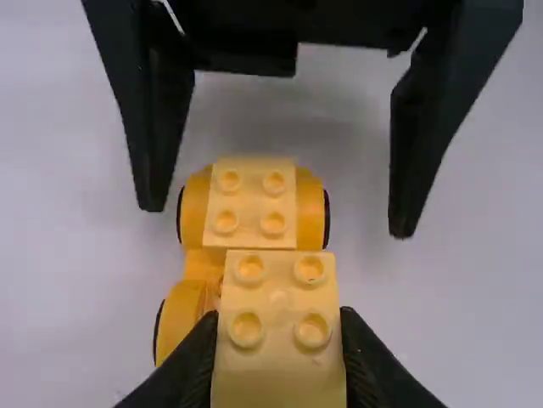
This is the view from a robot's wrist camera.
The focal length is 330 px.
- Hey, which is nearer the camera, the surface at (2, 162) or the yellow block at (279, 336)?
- the yellow block at (279, 336)
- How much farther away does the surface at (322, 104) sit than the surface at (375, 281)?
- approx. 52 millimetres
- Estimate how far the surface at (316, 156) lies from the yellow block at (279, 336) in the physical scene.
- approx. 117 millimetres
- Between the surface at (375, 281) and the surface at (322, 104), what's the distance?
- approx. 110 millimetres
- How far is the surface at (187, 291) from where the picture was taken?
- approx. 113 millimetres
